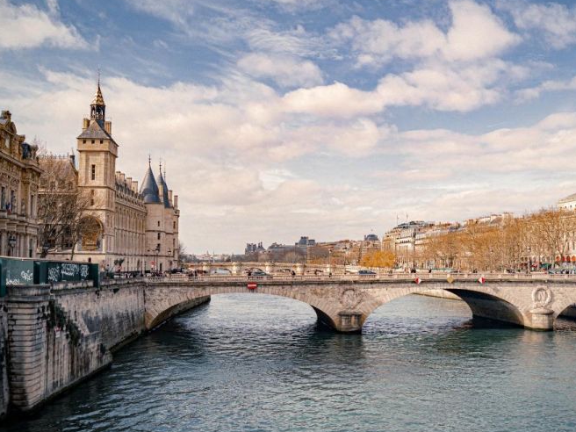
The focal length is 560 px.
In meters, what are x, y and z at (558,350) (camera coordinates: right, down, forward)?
(20.01, 9.97, 39.91)

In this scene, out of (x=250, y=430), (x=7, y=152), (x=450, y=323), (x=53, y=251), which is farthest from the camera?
(x=53, y=251)

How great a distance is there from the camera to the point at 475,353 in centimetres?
3966

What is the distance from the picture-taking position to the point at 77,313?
102 ft

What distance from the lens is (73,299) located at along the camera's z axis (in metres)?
30.6

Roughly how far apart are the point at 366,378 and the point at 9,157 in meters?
32.9

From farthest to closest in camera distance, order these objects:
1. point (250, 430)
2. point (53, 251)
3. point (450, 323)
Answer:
point (53, 251) > point (450, 323) > point (250, 430)

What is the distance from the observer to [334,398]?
91.0 feet

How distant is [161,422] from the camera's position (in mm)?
24041

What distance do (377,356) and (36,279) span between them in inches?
869

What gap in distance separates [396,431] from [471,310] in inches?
1962

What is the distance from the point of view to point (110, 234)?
71.7 meters

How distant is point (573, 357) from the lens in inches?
1459

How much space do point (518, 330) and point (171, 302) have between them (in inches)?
1236

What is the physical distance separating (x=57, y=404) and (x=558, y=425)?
2197 centimetres

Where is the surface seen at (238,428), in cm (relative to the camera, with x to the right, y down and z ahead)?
(-202, 879, 2323)

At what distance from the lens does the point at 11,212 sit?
4758cm

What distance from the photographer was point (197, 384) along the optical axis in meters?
30.8

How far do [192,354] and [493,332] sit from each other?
2774 cm

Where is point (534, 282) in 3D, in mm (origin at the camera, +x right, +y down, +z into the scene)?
(23711, 6387, 52380)

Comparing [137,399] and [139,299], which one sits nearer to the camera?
[137,399]

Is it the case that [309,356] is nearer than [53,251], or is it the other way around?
[309,356]

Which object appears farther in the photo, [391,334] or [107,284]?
[391,334]
